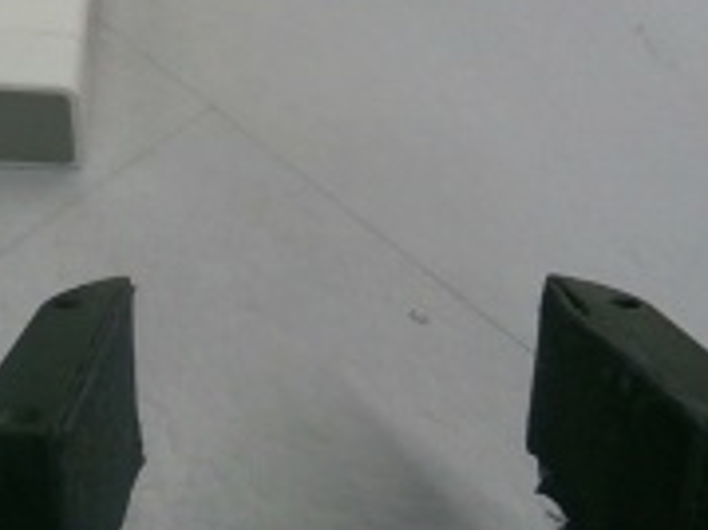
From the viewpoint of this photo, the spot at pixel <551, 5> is 19 centimeters away.
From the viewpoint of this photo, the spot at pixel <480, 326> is 14 centimeters away.
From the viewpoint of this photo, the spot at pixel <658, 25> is 20 centimeters away.
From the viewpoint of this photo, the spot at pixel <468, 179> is 16 centimeters away.
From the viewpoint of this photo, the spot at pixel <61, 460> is 7 centimeters away.
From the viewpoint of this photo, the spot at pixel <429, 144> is 16 centimeters away.
